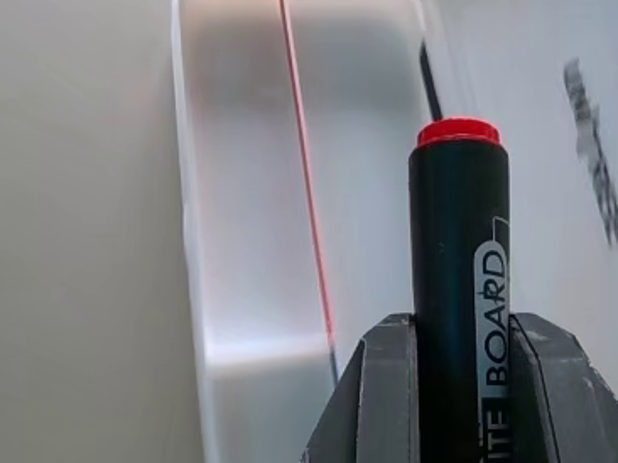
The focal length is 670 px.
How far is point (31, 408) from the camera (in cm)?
18.6
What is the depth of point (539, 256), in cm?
19.7
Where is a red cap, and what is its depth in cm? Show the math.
Position in the image: (460, 129)
Endpoints: (420, 132), (496, 129)
Size in the image = √((496 - 420)² + (132 - 129)²) = 76 px
Actual size ≈ 1.3 cm
Depth = focal length × actual size / size in the image = 670 × 1.3 / 76 = 11.5 cm
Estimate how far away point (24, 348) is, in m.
0.191
